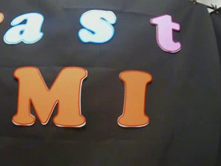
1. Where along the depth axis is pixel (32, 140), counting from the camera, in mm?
I'd estimate 754 mm.
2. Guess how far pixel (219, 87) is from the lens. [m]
That's 0.959 m.
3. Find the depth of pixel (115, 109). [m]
0.831 m from the camera.
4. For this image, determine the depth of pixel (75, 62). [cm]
About 86.4 cm from the camera.
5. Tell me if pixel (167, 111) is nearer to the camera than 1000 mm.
Yes
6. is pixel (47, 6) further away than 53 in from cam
No
